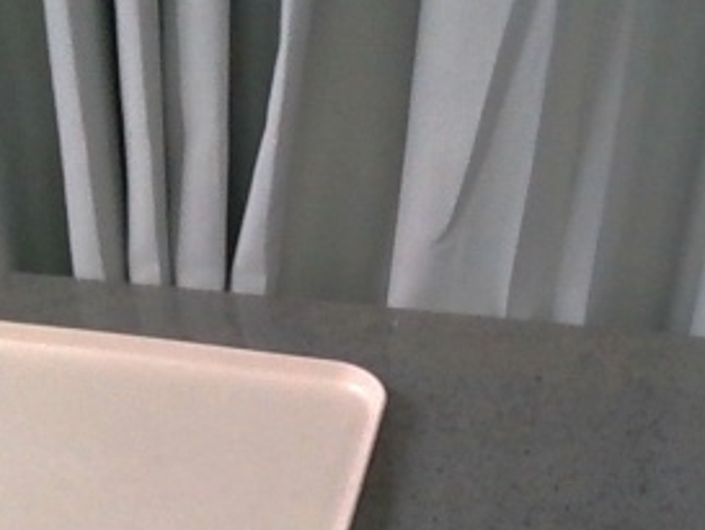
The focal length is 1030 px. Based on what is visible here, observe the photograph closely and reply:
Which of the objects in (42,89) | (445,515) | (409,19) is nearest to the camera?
(445,515)

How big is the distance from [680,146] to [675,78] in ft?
0.139

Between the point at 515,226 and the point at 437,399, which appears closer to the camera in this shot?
the point at 437,399

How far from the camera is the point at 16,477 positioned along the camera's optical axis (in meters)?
0.506

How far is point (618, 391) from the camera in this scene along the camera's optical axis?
1.986ft

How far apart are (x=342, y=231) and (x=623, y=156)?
183 millimetres

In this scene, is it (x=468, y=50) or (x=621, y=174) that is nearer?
(x=468, y=50)

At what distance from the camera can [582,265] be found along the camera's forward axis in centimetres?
65.5

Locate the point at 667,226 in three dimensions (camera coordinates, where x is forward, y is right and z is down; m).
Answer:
(0.658, 0.193, -0.022)

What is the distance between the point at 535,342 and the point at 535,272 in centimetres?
4.4

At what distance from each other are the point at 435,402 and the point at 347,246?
0.150m

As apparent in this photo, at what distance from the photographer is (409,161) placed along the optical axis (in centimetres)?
63.9

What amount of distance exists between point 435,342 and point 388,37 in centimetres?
18.6

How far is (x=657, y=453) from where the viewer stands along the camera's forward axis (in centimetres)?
54.7

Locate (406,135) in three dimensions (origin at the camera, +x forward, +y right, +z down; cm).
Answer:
(63.8, 3.2, -7.6)

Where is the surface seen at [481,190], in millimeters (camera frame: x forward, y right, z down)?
(628, 76, -43)

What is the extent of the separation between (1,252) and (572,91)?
1.344 ft

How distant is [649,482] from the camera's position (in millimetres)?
524

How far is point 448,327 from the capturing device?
0.674 metres

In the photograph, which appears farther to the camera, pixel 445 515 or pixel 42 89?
pixel 42 89

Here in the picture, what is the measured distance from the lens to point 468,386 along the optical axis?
0.606m

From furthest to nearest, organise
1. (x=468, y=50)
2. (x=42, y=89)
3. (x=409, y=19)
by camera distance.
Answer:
(x=42, y=89) → (x=409, y=19) → (x=468, y=50)

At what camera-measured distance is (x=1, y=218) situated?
732mm
